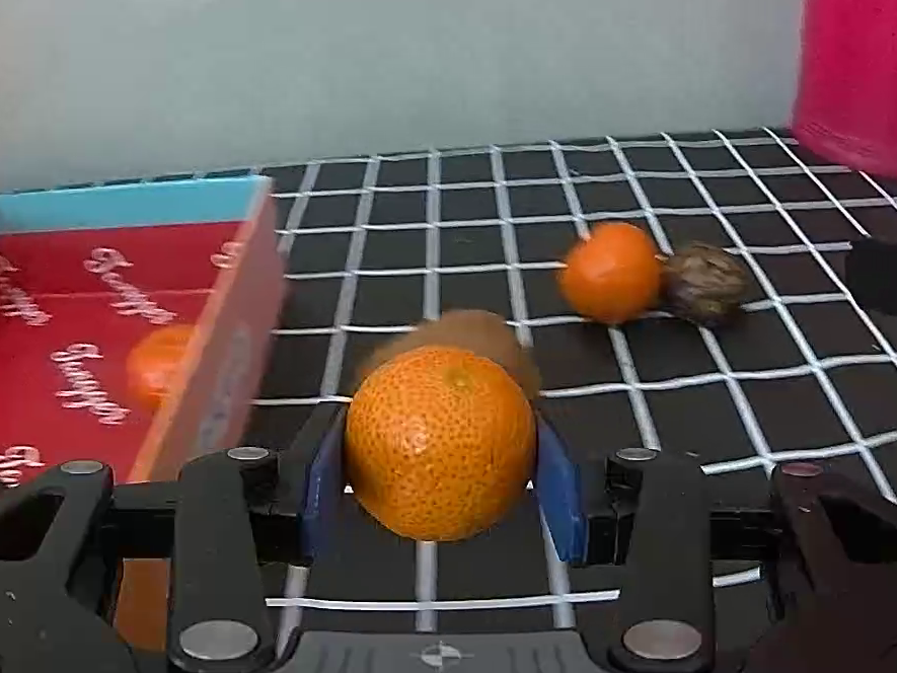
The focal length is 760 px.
Question: What's the minimum gripper opening that fits around the tangerine seen at (613,269)? (Unit: millimeters)
Answer: 44

